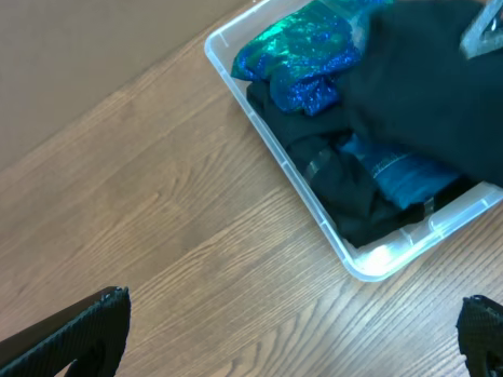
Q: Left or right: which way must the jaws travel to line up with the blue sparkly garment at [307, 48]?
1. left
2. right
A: 2.
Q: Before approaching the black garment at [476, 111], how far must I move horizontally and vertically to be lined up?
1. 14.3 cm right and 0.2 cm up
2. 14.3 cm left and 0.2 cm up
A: 1.
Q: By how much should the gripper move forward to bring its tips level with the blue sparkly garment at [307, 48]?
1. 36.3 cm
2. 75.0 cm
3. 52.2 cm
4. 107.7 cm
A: 1.
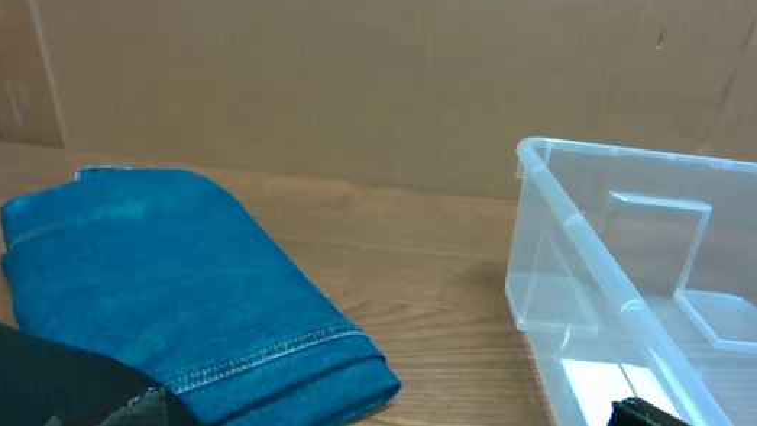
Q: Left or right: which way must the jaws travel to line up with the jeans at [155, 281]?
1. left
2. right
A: 1.
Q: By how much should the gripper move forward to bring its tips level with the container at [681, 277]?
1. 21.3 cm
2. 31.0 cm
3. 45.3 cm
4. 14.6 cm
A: 2.
